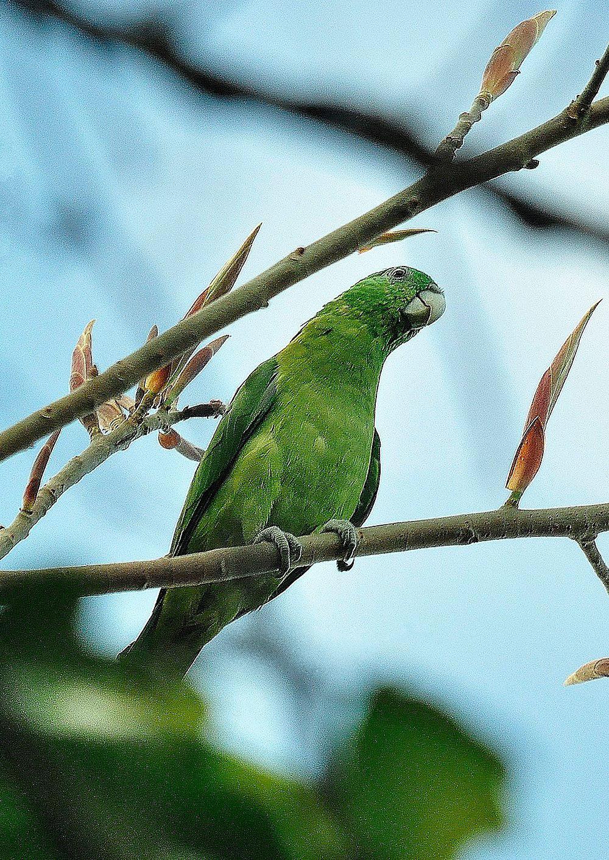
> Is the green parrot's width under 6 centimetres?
No.
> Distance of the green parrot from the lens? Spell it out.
Fifty-nine centimetres.
